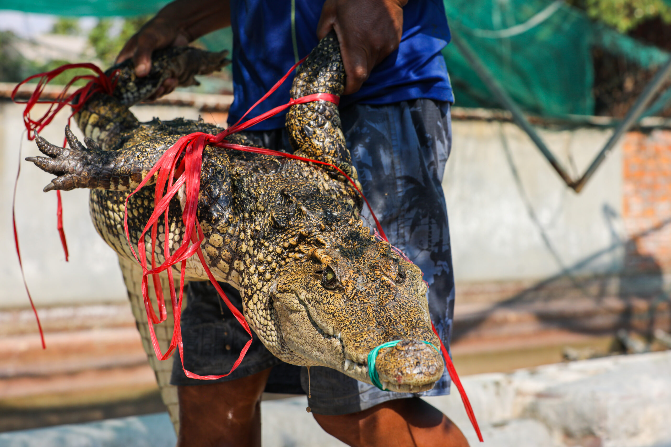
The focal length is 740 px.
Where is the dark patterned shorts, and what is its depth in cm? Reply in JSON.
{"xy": [407, 226], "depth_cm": 114.3}
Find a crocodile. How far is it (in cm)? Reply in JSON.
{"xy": [264, 220], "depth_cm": 94.5}
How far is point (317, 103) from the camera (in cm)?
103.3
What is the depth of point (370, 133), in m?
1.13
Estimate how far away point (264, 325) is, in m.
0.91
